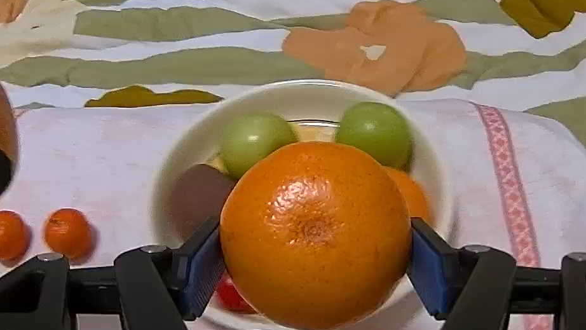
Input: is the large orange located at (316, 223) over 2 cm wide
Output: Yes
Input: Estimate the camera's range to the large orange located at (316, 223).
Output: Roughly 111 mm
